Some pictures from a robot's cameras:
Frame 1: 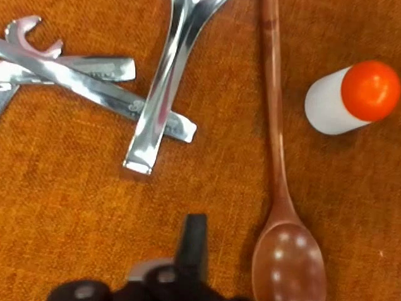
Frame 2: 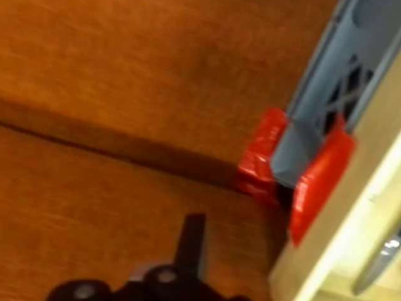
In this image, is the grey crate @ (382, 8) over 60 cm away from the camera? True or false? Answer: False
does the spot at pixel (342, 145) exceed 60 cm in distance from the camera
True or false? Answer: False
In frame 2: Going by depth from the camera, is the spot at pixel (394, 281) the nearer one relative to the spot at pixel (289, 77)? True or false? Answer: True
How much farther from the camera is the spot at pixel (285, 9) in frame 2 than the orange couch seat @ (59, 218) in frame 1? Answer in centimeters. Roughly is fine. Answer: 9 cm
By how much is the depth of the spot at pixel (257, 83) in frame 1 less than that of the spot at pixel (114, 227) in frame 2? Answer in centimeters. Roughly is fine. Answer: 7 cm
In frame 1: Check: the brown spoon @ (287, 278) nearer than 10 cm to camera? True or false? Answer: False
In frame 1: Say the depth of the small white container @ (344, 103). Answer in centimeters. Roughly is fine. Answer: 22 cm
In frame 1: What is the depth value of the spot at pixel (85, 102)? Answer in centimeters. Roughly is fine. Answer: 26 cm
